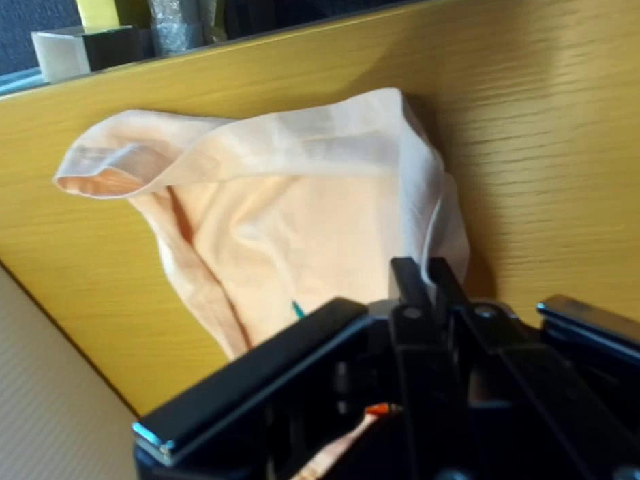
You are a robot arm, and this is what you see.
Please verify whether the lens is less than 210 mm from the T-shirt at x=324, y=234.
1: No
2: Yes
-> 1
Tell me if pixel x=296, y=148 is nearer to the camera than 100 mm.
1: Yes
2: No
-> 2
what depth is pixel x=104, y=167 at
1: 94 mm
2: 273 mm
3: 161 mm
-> 2
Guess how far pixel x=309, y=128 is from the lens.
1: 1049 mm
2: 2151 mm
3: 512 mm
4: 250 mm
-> 4
